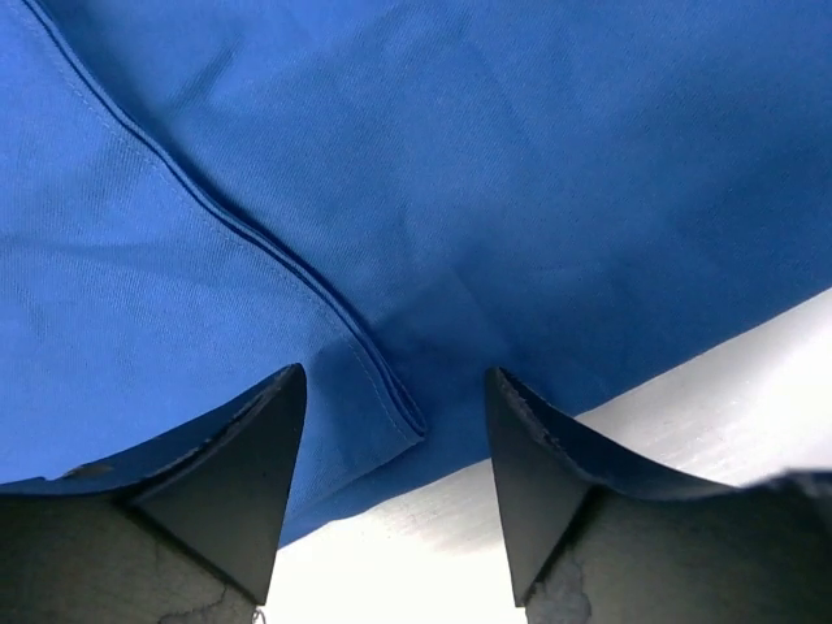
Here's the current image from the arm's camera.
Question: Should the TCP slide left or right to align with the stitched hem at <247, 234>? Reply in plain English.
Answer: Confirmed: left.

Question: How far does the hand need to go straight ahead to be even with the stitched hem at <247, 234>? Reply in plain English.
Answer: Roughly 2.9 centimeters.

